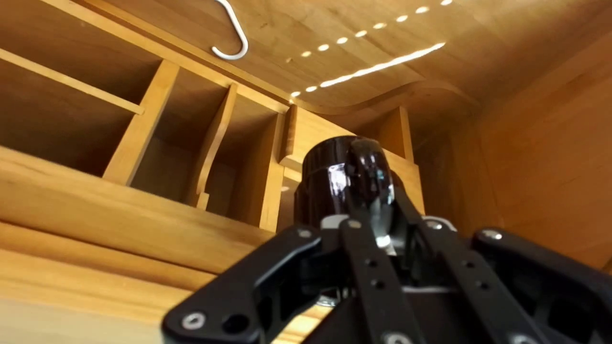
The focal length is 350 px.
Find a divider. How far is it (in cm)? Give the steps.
Position in the image: (126, 159)
Edges: (133, 118), (154, 129)
Apparent span = √((154 - 133)² + (129 - 118)²) = 24 px
Physical span ≈ 2.1 cm
Depth = focal length × physical span / apparent span = 350 × 2.1 / 24 = 30.6 cm
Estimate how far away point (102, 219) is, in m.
0.22
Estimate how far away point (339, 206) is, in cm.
15.8
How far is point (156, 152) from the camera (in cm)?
47.2
